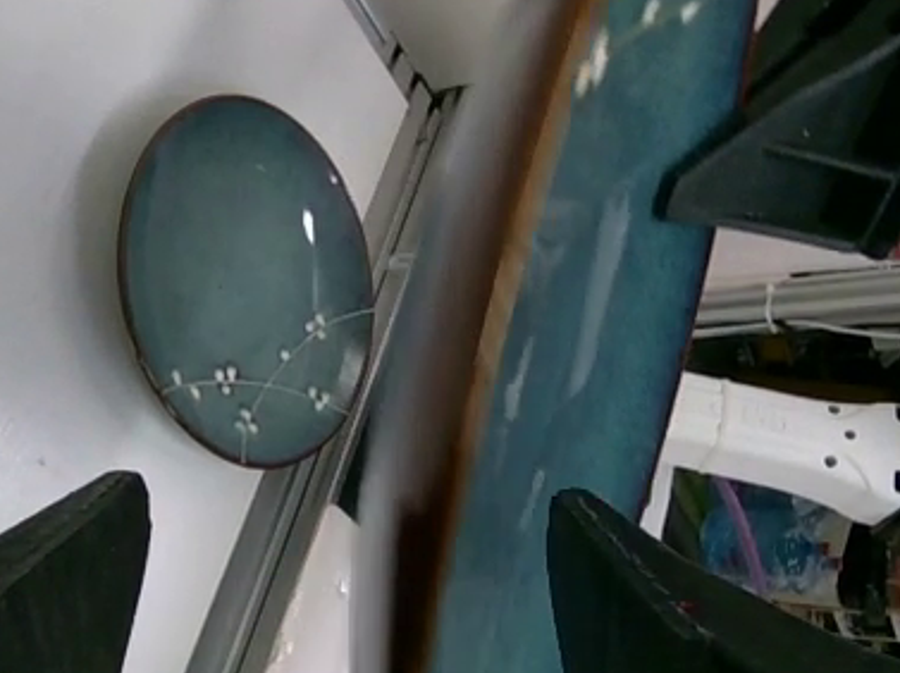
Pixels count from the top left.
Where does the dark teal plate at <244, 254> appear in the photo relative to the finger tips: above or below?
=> The dark teal plate at <244, 254> appears above the finger tips in the photo.
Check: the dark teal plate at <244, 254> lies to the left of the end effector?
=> Yes.
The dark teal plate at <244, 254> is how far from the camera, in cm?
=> 55.0 centimeters, roughly.
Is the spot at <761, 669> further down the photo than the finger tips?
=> Yes.
